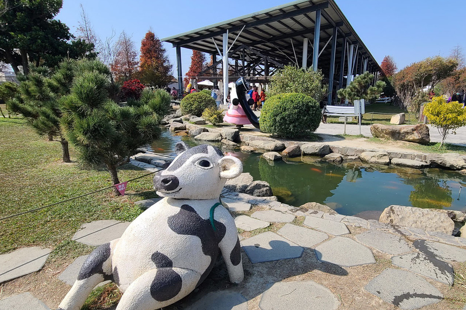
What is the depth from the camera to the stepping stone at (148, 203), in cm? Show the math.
Opposite edges: (134, 203), (162, 197)
Actual span parallel to the image plane ≈ 39.4 cm
Span in the image = sqrt((162 - 134)^2 + (203 - 197)^2) = 29 px
Focal length ≈ 260 px
Distance = focal length * actual span / span in the image = 260 * 39.4 / 29 = 353.2 cm
